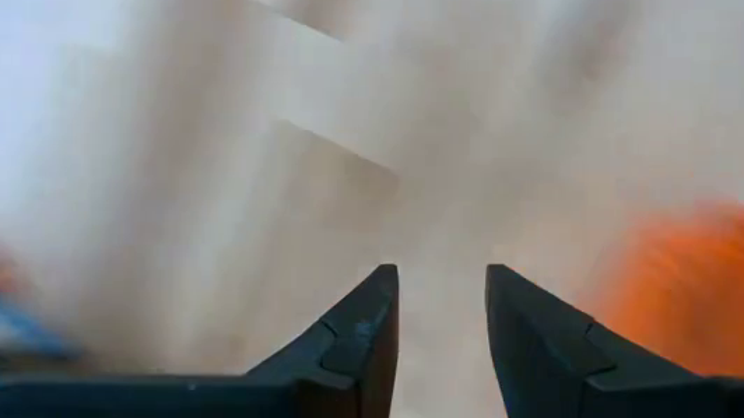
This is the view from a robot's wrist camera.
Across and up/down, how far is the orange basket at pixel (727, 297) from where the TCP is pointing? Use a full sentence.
In the wrist camera view, aligning the jaws with the orange basket takes a move of 0.125 m right and 0.043 m down.
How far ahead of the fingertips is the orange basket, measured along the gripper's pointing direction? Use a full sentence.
Looking down the gripper's axis, the fingertips are behind the orange basket by 0.068 m.
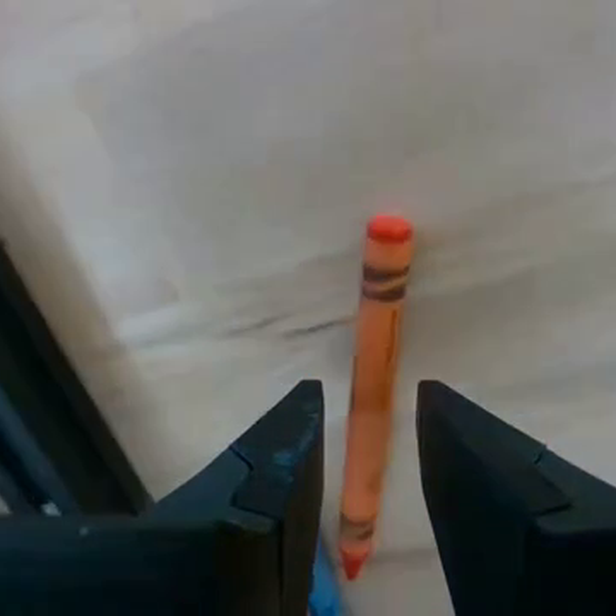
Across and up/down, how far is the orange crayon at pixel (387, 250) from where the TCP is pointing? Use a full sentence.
In the wrist camera view, aligning the jaws with the orange crayon takes a move of 0.002 m right and 0.031 m up.
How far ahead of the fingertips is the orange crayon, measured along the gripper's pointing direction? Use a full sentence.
Looking down the gripper's axis, the fingertips are behind the orange crayon by 0.005 m.
